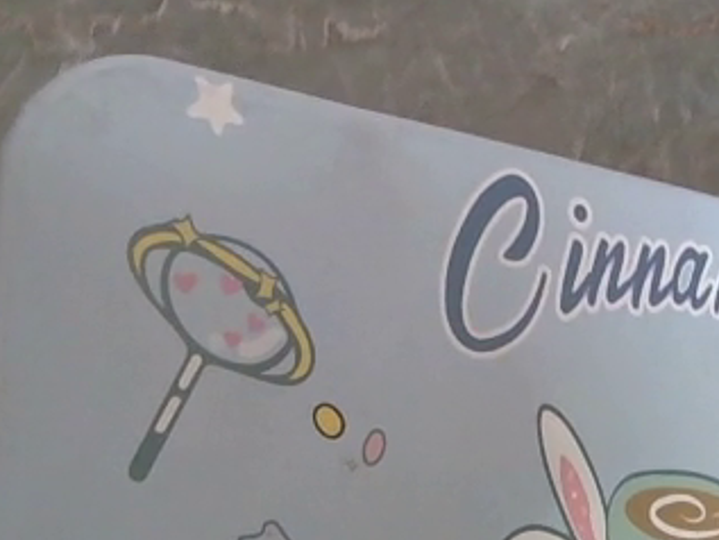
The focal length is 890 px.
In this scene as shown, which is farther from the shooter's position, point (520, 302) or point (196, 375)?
point (520, 302)

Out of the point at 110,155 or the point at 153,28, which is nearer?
the point at 110,155

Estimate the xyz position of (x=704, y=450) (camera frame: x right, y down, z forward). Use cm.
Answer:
(4.8, 2.5, 12.2)

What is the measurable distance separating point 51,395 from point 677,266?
0.281 feet

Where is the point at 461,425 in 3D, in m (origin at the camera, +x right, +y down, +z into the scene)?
(0.012, 0.018, 0.103)

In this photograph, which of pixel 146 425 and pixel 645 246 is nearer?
pixel 146 425

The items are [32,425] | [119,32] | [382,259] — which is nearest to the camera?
[32,425]

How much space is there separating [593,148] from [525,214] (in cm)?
12.3

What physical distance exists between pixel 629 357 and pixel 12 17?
0.392 ft

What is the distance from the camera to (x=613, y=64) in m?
0.235

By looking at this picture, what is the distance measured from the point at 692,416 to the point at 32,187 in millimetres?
90

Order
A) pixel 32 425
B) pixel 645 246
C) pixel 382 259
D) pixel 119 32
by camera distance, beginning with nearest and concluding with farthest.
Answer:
pixel 32 425
pixel 382 259
pixel 645 246
pixel 119 32

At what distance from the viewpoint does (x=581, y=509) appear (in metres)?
0.110

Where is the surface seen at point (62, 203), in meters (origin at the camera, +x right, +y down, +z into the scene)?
(-0.028, -0.006, 0.085)

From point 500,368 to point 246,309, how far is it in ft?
0.108

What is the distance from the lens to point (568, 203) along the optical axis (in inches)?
4.58

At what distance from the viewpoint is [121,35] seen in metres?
0.169

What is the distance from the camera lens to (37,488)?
0.263 feet

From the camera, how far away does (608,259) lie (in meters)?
0.118

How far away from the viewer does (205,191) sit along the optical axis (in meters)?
0.092

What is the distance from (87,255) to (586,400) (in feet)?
0.209

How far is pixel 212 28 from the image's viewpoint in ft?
0.586

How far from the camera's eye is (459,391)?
0.103m
